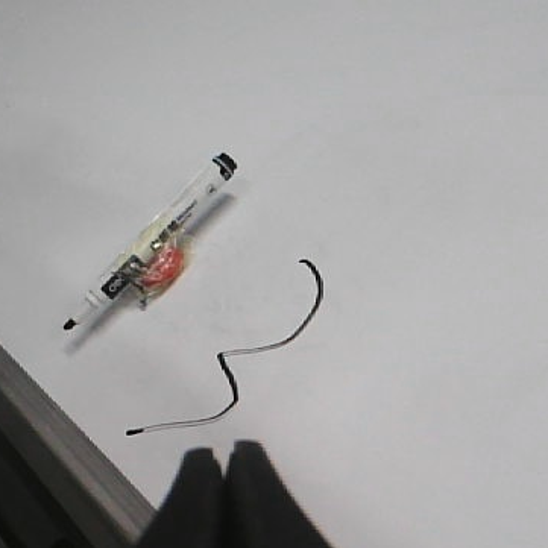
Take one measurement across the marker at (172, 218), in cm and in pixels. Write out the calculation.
True size: about 13.7 cm
Edges: (66, 330), (231, 158)
Size in pixels = sqrt((231 - 66)^2 + (330 - 158)^2) = 238 px
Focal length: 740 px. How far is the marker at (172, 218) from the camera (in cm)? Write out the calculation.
Depth = focal length * true size / size in pixels = 740 * 13.7 / 238 = 42.6 cm
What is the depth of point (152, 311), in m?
0.424
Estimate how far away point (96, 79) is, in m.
0.615
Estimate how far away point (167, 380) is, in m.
0.390
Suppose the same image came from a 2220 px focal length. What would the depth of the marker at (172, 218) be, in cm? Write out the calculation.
Depth = focal length * true size / size in pixels = 2220 * 13.7 / 238 = 127.8 cm
